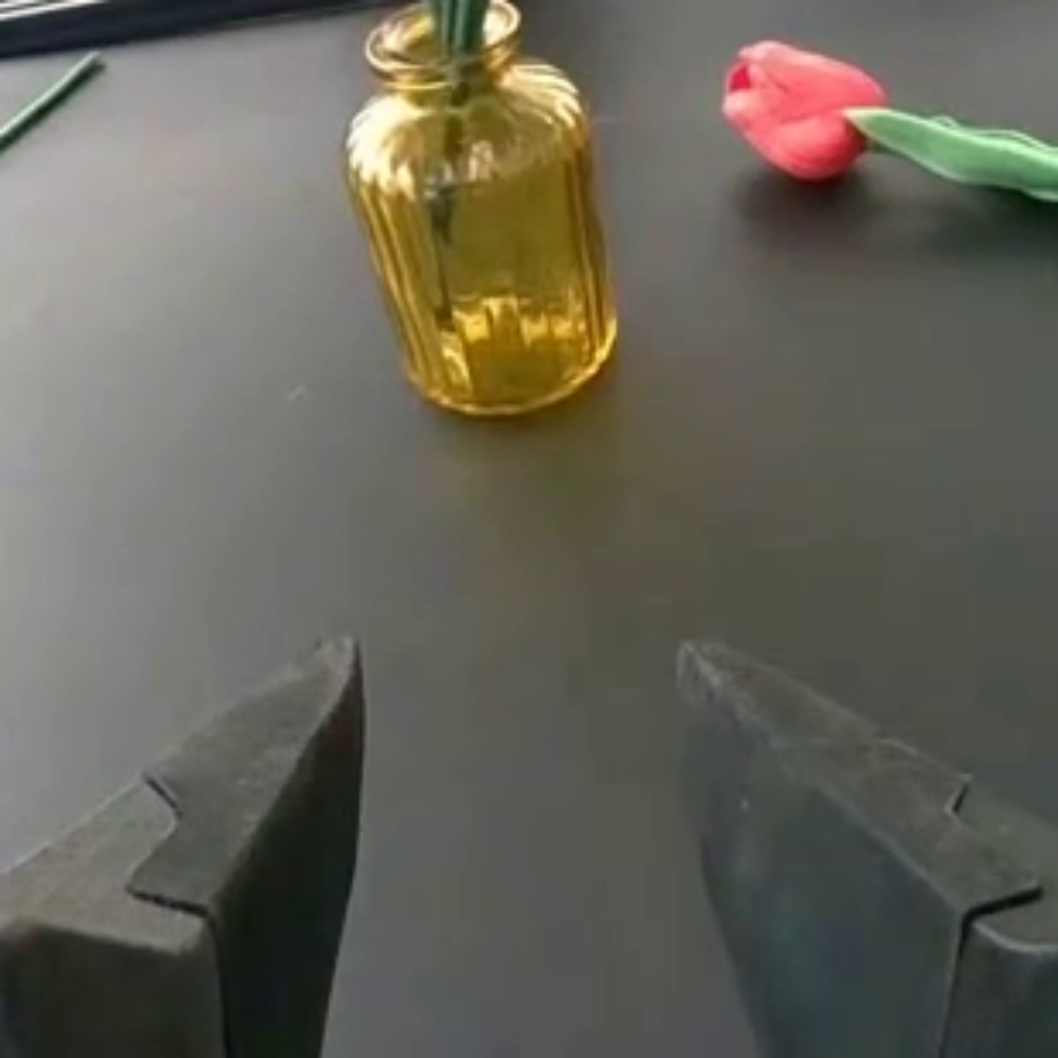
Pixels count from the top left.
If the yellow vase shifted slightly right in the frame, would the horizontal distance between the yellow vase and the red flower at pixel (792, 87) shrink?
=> yes
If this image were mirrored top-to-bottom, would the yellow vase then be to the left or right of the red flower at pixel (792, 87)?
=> left
